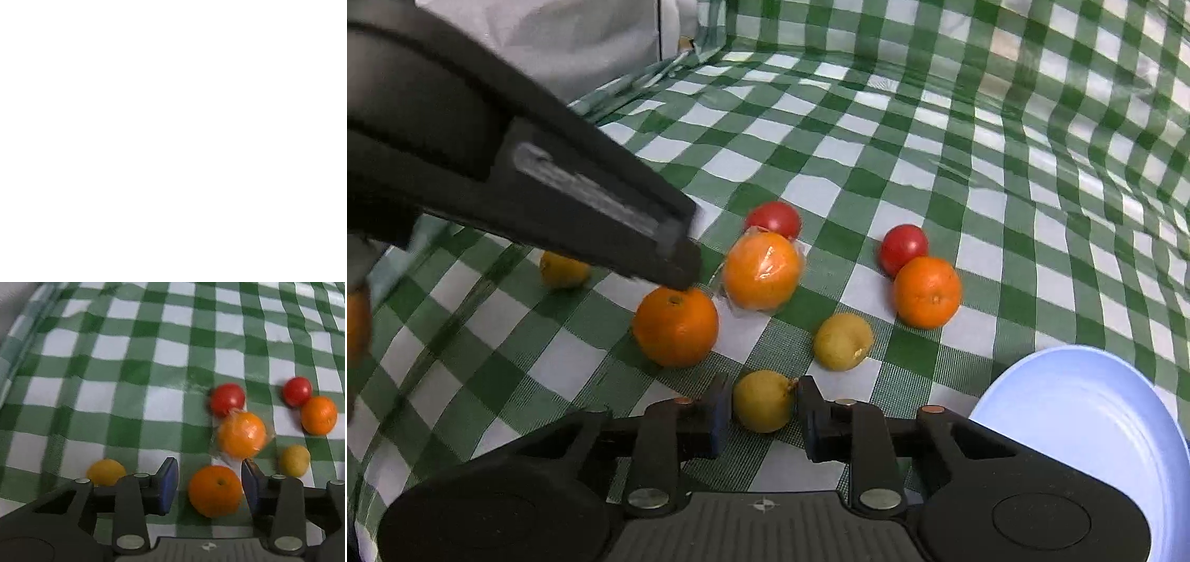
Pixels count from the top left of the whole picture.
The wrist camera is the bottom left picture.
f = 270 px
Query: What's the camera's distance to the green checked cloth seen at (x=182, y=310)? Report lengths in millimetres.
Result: It's 291 millimetres away.
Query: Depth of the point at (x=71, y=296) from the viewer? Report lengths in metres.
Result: Estimated at 0.289 metres.
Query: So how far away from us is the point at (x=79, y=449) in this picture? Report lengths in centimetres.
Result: The point at (x=79, y=449) sits about 20.6 centimetres away.
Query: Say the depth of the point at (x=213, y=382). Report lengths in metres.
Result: 0.251 metres from the camera.
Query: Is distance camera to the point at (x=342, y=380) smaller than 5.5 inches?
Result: no
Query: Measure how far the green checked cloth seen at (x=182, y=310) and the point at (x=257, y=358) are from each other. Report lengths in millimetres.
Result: 103 millimetres
